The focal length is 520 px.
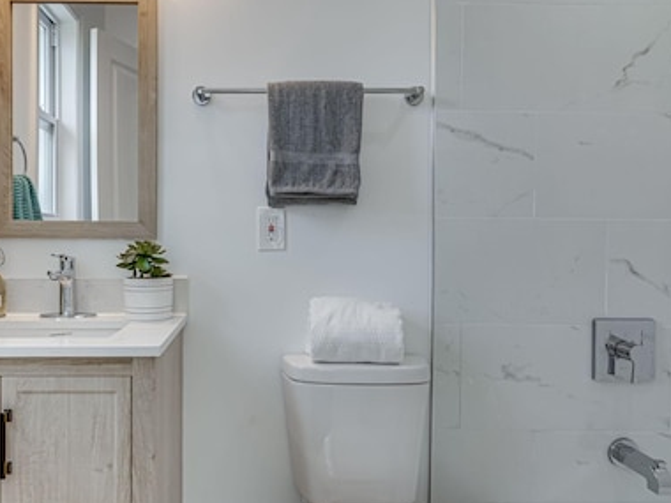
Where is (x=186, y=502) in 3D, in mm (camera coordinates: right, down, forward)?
(-449, 746, 1500)

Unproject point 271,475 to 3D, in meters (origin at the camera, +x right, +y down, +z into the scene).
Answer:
(-0.20, 0.67, 1.54)

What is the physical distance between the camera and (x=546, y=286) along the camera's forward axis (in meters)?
1.62

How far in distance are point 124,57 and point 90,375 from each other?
94cm

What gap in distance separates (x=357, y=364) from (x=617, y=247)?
846 millimetres

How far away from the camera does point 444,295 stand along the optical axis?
62.6 inches

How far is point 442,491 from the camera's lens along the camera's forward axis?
1.60 meters

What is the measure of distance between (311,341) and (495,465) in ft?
2.24

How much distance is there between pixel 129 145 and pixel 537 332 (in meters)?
1.32

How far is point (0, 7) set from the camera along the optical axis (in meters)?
1.39

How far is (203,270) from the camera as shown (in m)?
1.51

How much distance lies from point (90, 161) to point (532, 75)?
1327 millimetres

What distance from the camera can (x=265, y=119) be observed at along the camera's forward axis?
1524mm

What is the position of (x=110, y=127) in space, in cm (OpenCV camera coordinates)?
(-68, -37, 145)

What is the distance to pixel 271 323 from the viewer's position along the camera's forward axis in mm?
1538

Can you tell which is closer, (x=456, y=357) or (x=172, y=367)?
(x=172, y=367)

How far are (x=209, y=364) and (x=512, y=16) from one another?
136 cm

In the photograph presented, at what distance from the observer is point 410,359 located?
150cm

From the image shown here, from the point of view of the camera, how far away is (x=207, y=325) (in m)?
1.51

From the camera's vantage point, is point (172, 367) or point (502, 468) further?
point (502, 468)
